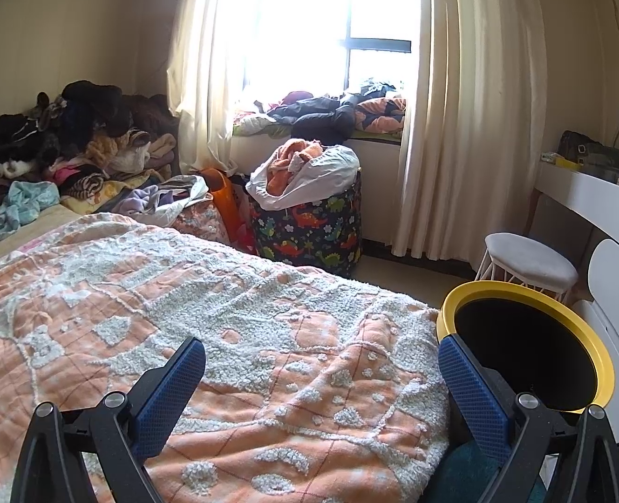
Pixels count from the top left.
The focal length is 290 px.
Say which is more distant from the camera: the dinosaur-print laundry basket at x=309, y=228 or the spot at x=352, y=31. The spot at x=352, y=31
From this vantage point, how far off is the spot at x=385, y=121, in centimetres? 132.3 centimetres
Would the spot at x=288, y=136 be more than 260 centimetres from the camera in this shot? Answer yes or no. No
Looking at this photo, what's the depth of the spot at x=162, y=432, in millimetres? 66 millimetres
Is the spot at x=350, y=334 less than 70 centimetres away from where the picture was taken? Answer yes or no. Yes
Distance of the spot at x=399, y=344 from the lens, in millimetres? 298 millimetres
